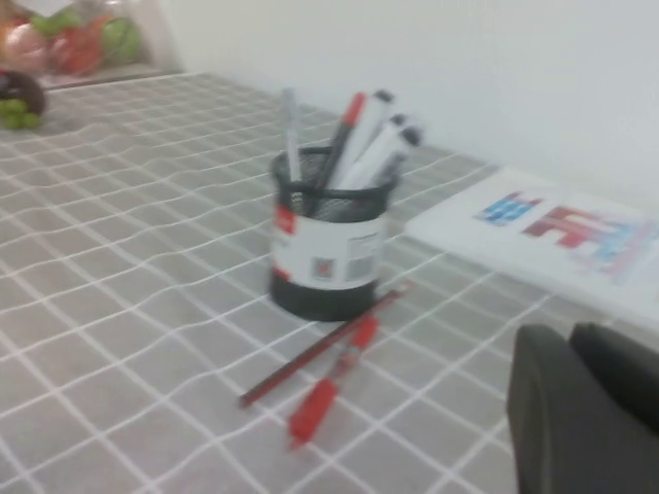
<question>Locate the holder with one point.</question>
<answer><327, 248></answer>
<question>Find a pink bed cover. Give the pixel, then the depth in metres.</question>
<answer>I can't tell, because I don't see any pink bed cover.</answer>
<question>Depth reading at the point at <415, 426>? Tell me briefly.</question>
<answer>The camera is 0.365 m from the point at <415, 426>.</answer>
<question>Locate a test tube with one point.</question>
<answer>No test tube in view, so I can't say.</answer>
